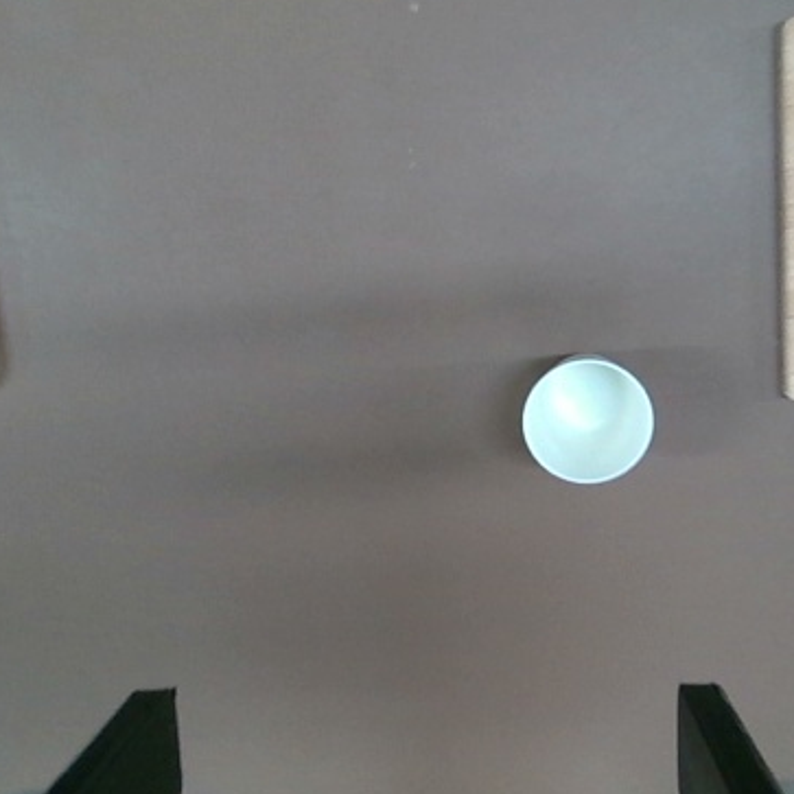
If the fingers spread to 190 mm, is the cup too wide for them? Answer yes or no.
no
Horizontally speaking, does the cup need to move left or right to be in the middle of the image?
left
